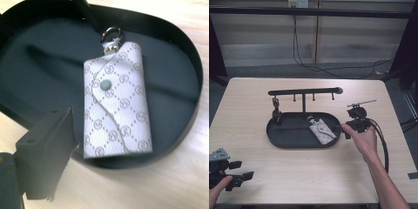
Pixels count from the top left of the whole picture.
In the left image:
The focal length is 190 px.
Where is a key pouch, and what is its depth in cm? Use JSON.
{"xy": [118, 100], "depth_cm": 16.6}
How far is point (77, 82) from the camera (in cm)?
22.0
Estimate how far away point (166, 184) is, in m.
0.159
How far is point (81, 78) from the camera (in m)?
0.220
